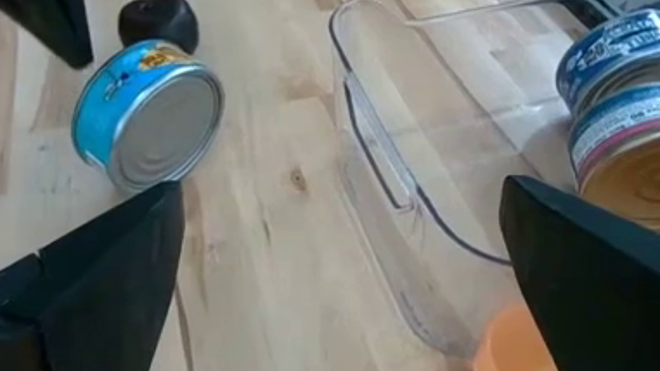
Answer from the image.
If I tell the robot to shift its gripper leftward in the camera frame, will that help it reach the small dark round fruit seen at (x=156, y=19)? Answer: yes
Is a small leftward camera yaw a good way to centre the small dark round fruit seen at (x=156, y=19)? Answer: yes
